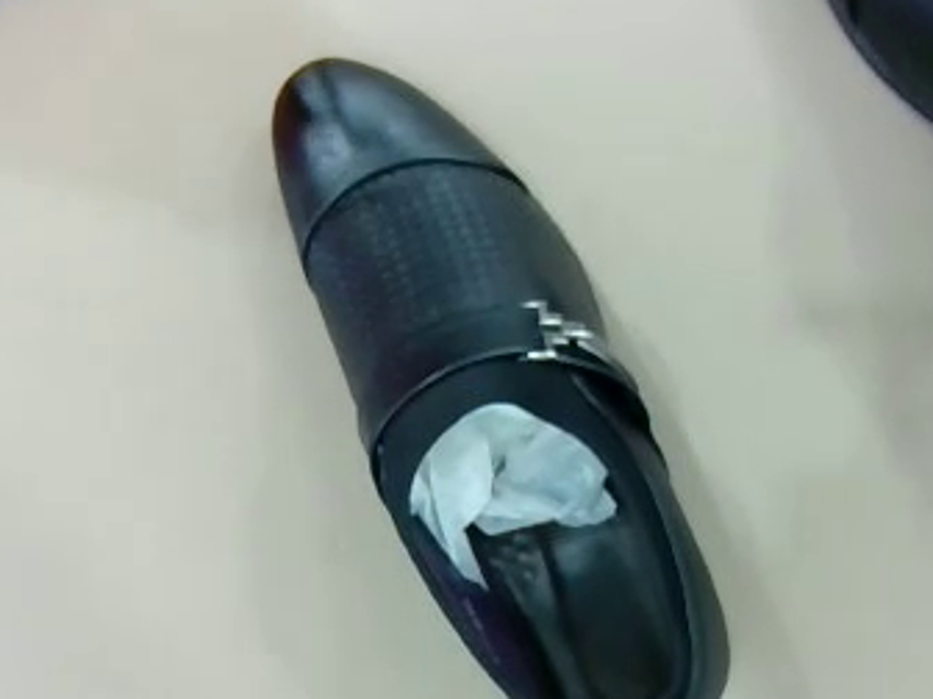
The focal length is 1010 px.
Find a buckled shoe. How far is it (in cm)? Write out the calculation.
Location: (445, 270)
Edge pixels: (371, 451), (616, 360)
Span in the image = sqrt((616 - 371)**2 + (451 - 360)**2) = 261 px
True span ~ 7.5 cm
Depth = focal length * true span / span in the image = 1010 * 7.5 / 261 = 29.0 cm
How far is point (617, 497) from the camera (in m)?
0.295
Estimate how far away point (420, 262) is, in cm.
30.7
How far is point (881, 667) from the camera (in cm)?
35.6
